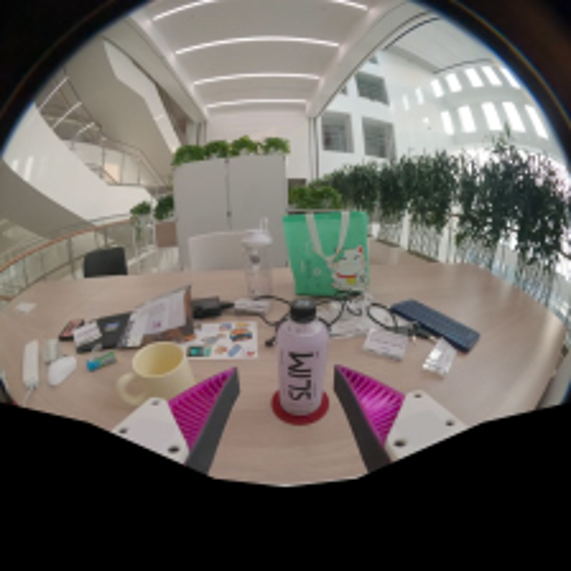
Moving the yellow cup the greatest distance sideways to touch a side border, which border, left or right, would it touch?
[A] right
[B] left
Answer: A
If the image were spun half a turn in its own plane, would the bottle near (302, 342) lie to the left or right of the yellow cup?
[A] right
[B] left
Answer: B
